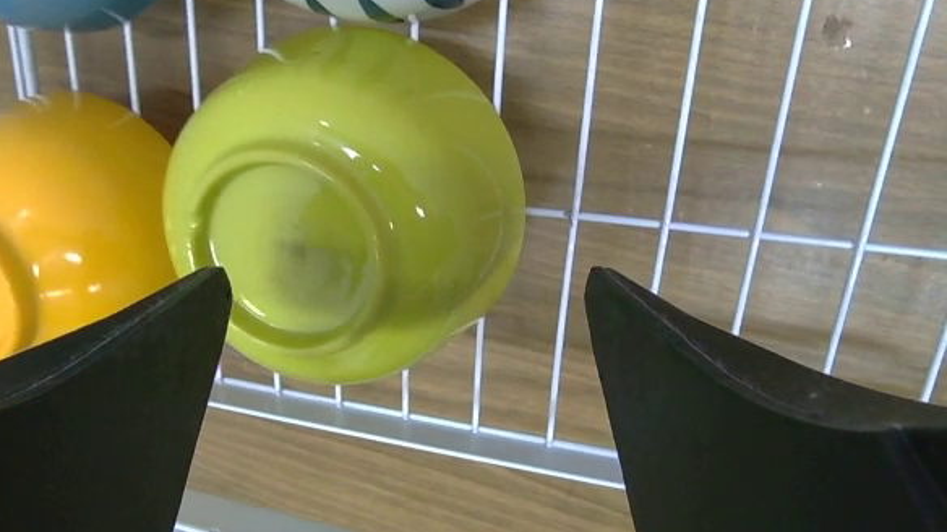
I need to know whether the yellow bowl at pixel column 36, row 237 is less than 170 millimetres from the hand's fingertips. Yes.
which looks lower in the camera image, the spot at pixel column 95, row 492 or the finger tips The spot at pixel column 95, row 492.
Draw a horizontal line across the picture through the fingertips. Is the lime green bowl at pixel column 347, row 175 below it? No.
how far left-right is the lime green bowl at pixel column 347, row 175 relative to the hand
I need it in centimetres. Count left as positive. 1.4
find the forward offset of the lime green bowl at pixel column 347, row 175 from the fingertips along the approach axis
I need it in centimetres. 2.3
